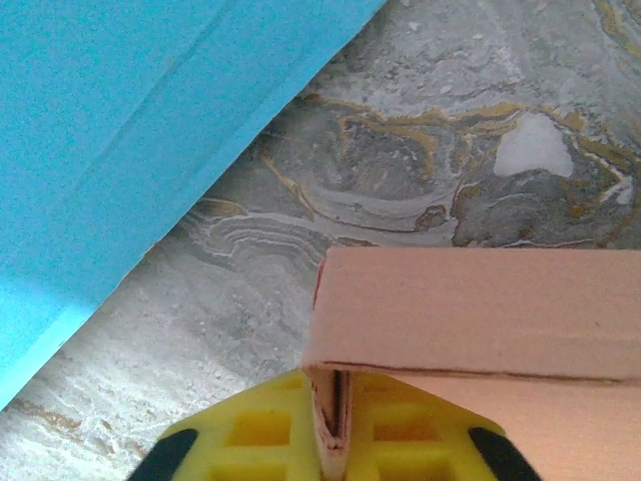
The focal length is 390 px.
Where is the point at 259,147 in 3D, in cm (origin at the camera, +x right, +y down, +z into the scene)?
(-2.0, -2.8, 11.8)

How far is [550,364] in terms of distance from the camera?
0.061 m

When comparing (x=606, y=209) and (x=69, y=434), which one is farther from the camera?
(x=69, y=434)

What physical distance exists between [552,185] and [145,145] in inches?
4.41

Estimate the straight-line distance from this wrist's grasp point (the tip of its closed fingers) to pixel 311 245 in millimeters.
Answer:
46

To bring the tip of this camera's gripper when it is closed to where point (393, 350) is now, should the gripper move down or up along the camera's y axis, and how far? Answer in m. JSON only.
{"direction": "up", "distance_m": 0.018}

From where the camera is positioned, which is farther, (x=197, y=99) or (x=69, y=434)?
(x=69, y=434)

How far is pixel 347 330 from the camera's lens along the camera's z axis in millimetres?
65

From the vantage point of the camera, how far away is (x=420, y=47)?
0.107 metres

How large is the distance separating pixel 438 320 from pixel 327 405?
24 millimetres

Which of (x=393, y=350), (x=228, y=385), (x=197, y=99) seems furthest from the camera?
(x=228, y=385)

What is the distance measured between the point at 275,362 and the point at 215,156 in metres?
0.071

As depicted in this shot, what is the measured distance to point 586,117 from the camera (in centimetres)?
10.7

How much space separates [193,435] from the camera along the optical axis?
6.2 cm

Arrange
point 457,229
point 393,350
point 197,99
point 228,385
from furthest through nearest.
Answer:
1. point 228,385
2. point 457,229
3. point 197,99
4. point 393,350

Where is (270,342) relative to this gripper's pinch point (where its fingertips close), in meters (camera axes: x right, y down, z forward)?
(-0.020, -0.001, 0.039)

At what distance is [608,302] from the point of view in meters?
0.071

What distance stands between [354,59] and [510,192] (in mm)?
59

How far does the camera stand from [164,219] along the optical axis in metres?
0.108

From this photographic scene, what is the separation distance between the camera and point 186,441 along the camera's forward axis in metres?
0.060

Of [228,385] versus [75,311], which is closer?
[75,311]

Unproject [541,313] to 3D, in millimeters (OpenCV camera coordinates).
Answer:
(38, 13, 68)

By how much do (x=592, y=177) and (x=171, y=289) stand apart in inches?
5.25

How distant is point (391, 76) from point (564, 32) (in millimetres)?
46

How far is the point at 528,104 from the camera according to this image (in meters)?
0.108

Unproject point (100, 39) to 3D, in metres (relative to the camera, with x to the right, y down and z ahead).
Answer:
(-0.054, -0.048, 0.093)

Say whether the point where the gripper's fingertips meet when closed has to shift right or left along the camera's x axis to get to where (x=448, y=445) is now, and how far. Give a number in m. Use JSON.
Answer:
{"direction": "right", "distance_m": 0.017}
